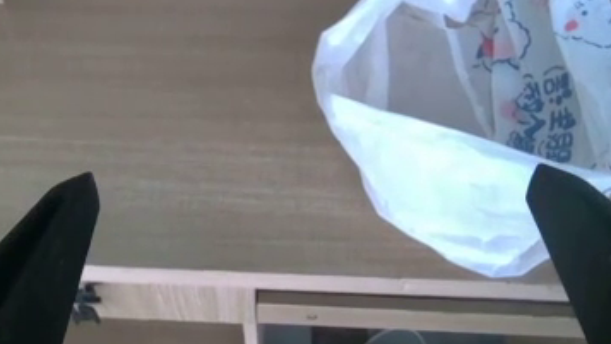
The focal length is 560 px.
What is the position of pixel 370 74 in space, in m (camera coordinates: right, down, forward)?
(0.058, -0.090, 0.547)

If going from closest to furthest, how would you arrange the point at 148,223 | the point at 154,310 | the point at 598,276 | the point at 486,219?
the point at 598,276 < the point at 486,219 < the point at 148,223 < the point at 154,310

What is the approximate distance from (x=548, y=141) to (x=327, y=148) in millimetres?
197

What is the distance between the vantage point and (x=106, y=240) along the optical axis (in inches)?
17.71

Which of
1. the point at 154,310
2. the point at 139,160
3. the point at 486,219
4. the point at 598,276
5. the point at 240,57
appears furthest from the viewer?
the point at 240,57

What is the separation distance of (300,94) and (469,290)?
0.798 ft

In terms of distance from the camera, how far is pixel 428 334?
45.60 inches

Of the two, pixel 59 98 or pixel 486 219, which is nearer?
pixel 486 219

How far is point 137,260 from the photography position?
44.0 cm

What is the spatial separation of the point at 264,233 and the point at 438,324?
22.4cm

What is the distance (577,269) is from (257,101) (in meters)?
0.462

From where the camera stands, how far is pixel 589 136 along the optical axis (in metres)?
0.497

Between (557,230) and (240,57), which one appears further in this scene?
(240,57)

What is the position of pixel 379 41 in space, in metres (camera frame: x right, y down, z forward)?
(0.067, -0.122, 0.557)

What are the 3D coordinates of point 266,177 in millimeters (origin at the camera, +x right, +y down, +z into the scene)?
(-37, 5, 502)

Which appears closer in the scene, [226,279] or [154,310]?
[226,279]

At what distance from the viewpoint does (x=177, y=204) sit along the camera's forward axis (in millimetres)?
477

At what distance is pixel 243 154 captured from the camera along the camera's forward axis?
1.693 feet

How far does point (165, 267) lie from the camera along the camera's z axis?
43.9cm

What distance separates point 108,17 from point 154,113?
15.8 cm

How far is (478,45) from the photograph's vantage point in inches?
23.65

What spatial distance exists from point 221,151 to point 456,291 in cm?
23.4

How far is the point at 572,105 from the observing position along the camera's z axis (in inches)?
20.72
